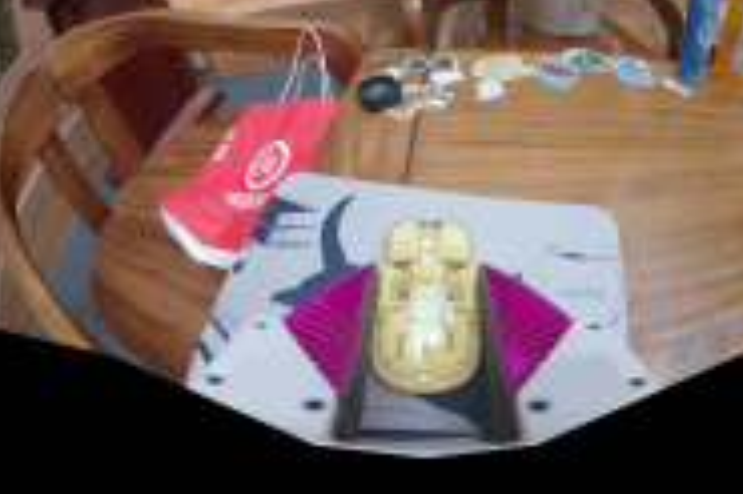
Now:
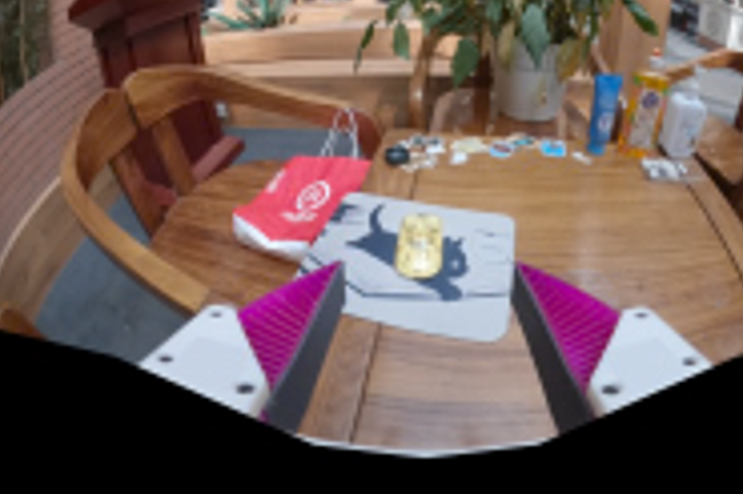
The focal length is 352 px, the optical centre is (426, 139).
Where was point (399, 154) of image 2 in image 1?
[384, 89]
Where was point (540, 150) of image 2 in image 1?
[616, 74]
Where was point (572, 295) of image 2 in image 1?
on the gripper
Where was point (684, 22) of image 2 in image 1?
out of view
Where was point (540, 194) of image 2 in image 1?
[642, 155]
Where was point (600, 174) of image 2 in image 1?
[706, 116]
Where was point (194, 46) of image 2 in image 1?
out of view
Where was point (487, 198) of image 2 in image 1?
[556, 169]
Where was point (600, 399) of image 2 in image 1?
on the gripper
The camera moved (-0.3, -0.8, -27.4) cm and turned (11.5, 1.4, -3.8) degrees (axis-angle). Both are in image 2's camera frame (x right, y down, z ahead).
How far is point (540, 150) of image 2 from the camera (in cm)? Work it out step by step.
Same point in image 1: (616, 74)
Lens distortion: too large to triangulate
Depth ≈ 65.0 cm
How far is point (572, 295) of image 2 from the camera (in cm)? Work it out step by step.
Same point in image 1: it moves with the camera, so can't triangulate
Depth ≈ 11.6 cm
